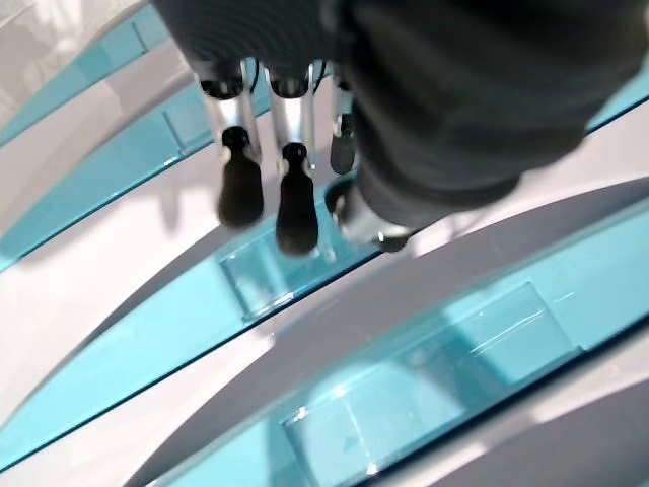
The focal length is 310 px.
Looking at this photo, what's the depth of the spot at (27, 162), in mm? 289
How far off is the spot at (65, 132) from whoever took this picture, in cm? 28.8
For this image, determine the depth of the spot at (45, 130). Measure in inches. 11.7
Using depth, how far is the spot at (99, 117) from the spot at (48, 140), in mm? 58
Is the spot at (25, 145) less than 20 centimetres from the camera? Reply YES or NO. NO
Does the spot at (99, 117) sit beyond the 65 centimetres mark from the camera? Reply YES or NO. NO
